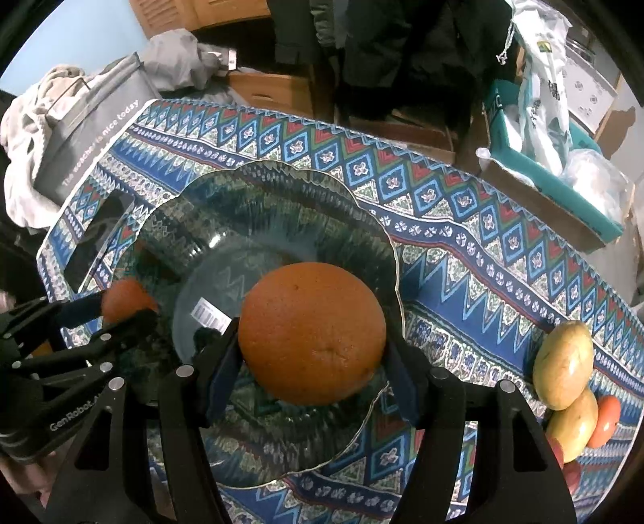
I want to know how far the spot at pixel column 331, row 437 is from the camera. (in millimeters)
133 mm.

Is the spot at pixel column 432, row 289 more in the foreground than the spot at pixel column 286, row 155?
Yes.

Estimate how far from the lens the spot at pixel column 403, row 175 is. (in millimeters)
217 mm.

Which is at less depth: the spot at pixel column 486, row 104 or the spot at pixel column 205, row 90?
The spot at pixel column 486, row 104.

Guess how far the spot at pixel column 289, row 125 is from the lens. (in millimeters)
253 mm.

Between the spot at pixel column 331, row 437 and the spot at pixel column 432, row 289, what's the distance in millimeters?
122 mm.

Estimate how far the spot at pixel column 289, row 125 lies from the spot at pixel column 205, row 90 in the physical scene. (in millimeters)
614 mm.

